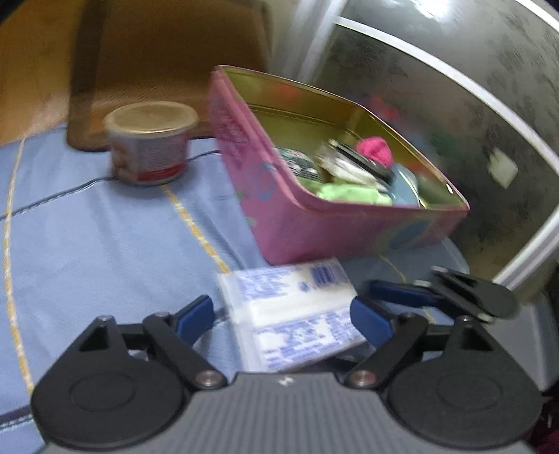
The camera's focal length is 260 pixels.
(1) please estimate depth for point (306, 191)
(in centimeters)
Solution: Roughly 15.0 centimetres
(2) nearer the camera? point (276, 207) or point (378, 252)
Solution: Point (276, 207)
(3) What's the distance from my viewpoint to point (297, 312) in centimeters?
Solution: Roughly 15.7 centimetres
